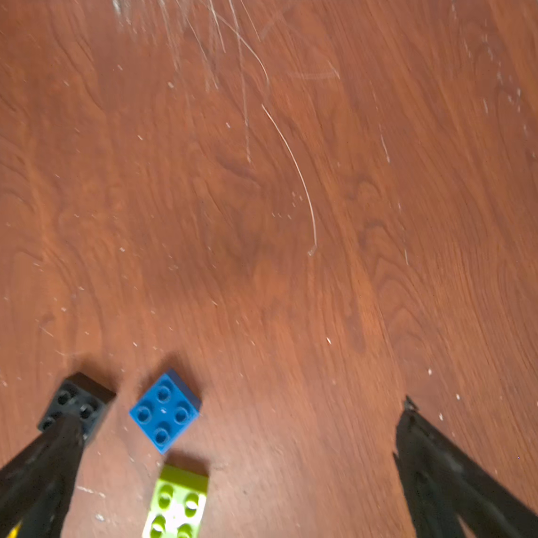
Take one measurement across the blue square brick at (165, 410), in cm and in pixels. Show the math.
Actual size ≈ 3.3 cm
Opposite edges: (146, 391), (185, 430)
Size in pixels = √((185 − 146)² + (430 − 391)²) = 55 px
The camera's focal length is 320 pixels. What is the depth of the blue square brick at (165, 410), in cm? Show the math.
Depth = focal length × actual size ÷ size in pixels = 320 × 3.3 ÷ 55 = 19.2 cm
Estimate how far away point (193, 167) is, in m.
0.237
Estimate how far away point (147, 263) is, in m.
0.225
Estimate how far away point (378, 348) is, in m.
0.220
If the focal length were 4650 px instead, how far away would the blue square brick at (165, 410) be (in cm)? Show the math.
Depth = focal length × actual size ÷ size in pixels = 4650 × 3.3 ÷ 55 = 279.0 cm
